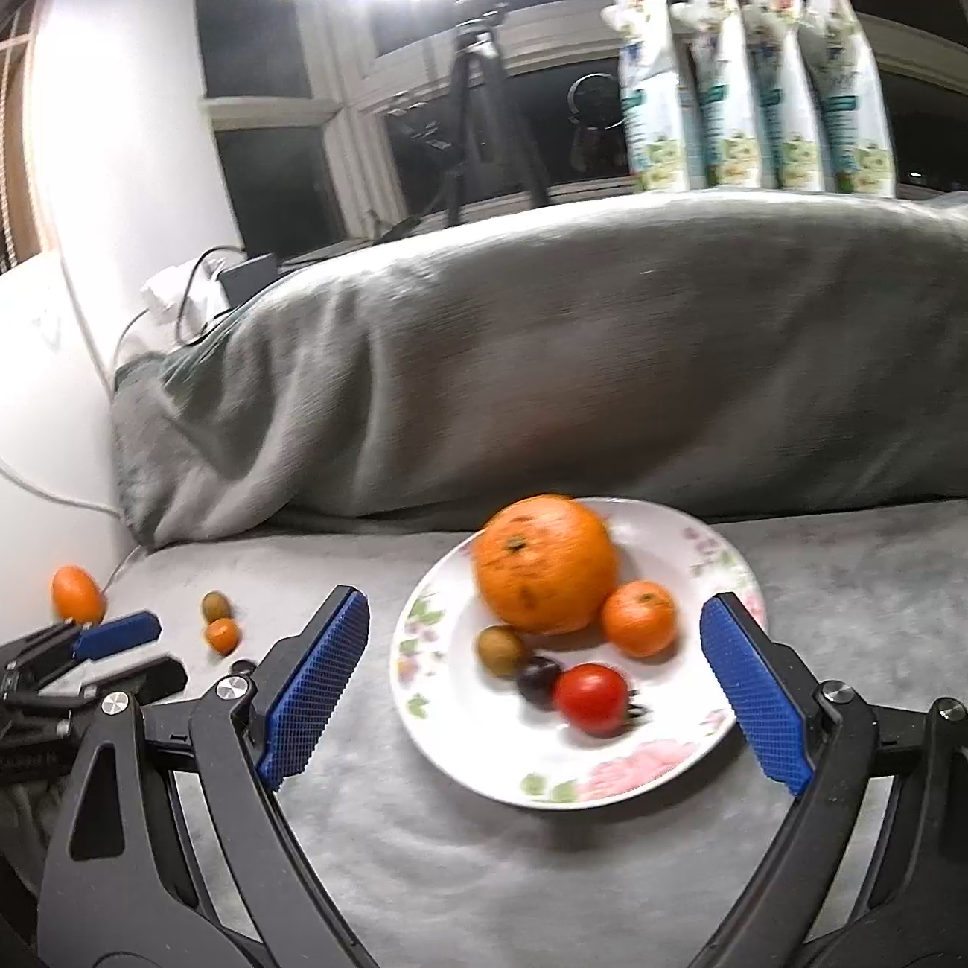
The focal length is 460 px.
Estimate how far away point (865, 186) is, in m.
0.26
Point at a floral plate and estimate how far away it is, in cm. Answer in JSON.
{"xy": [517, 754], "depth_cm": 17.2}
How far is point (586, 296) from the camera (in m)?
0.22
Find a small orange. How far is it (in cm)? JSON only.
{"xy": [640, 610], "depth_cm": 20.2}
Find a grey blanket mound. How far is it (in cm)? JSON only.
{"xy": [715, 354], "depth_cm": 22.2}
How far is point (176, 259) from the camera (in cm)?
45.3
